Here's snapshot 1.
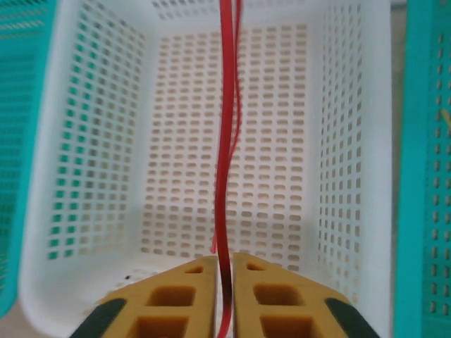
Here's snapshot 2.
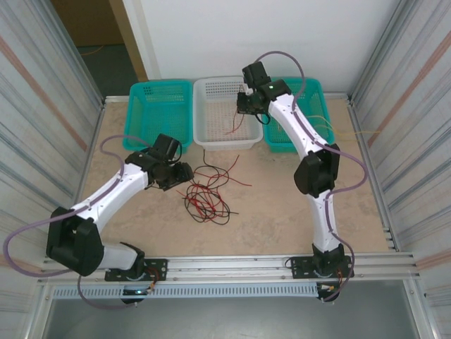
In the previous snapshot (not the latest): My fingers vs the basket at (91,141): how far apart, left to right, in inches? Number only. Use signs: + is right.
-5.3

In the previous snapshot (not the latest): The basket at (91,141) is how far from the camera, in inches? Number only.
10.9

